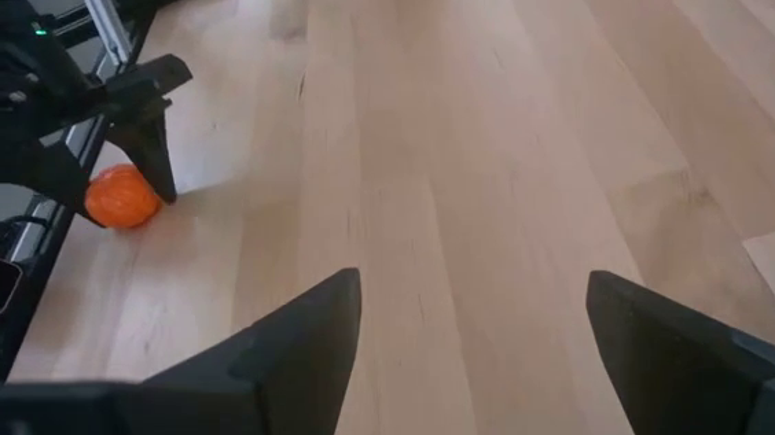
- Checking: how far is the orange toy pumpkin from my camera right now?
- 34.2 centimeters.
- how far left or right do the fingers have to go to be in line with the orange toy pumpkin
- Left by 25.4 centimeters.
